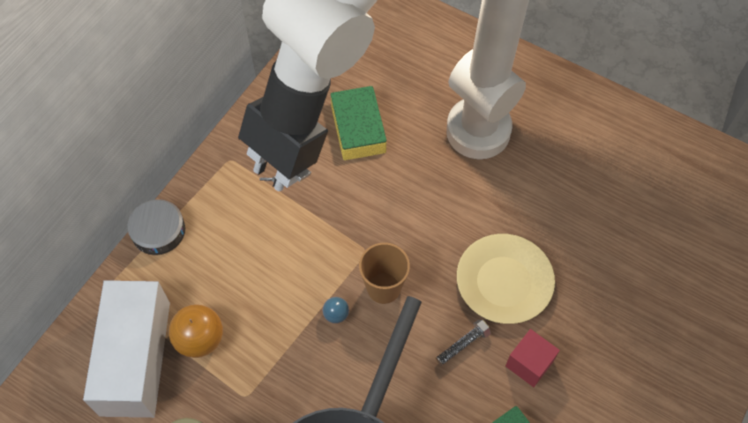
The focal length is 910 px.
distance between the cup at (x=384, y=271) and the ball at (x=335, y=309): 0.11 m
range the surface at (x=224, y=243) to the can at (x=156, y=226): 0.11 m
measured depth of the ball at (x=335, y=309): 1.34 m
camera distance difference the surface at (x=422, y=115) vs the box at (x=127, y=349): 0.28 m
